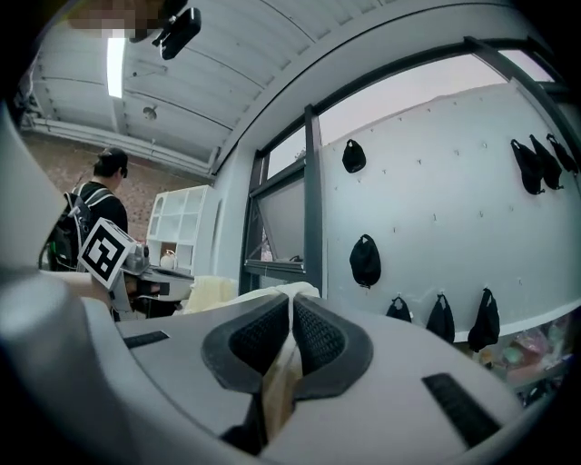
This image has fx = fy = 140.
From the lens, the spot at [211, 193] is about 57 in away.
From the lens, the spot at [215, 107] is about 52 in away.
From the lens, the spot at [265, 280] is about 57 in away.
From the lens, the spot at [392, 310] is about 19 in away.
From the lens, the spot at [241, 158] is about 64 in away.
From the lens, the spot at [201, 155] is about 85 in away.
